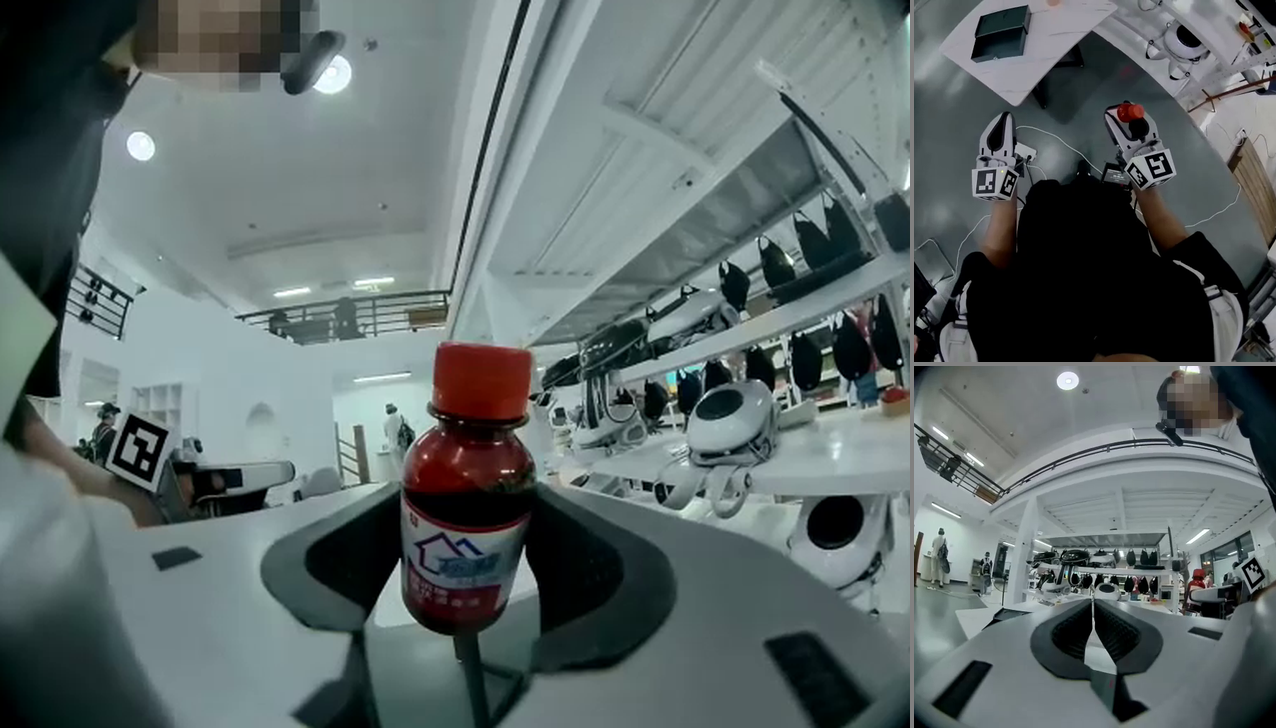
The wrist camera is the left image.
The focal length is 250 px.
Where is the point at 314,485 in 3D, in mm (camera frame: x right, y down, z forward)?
(-1496, 1276, 2312)

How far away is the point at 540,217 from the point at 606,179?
61.5 cm

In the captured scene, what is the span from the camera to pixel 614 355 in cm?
97.0

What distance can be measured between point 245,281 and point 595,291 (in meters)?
8.947

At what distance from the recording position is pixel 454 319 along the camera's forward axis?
3.962m

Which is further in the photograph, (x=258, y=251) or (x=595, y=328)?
(x=258, y=251)

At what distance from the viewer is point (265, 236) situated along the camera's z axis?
4.949 meters

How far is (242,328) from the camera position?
8.861ft

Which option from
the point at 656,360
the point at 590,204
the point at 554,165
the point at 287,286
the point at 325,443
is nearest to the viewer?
the point at 656,360

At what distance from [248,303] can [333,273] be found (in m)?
3.429

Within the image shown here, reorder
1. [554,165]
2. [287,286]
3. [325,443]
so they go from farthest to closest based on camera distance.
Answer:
[287,286] > [325,443] > [554,165]

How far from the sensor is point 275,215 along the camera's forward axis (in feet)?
14.702

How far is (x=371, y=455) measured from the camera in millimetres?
5008

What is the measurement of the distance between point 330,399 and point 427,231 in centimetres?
502.4

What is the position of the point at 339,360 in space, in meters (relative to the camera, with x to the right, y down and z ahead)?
(-2.186, -0.068, 4.584)

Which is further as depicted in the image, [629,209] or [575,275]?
[575,275]

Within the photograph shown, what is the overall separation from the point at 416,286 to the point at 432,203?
10.928 ft

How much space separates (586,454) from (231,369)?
3775mm

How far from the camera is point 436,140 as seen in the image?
342.7 centimetres

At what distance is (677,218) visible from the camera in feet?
1.893

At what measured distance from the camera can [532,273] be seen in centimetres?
281.4

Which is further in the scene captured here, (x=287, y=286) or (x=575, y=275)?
(x=287, y=286)

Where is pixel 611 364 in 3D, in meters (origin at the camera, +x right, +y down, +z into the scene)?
(0.674, -0.002, 0.978)
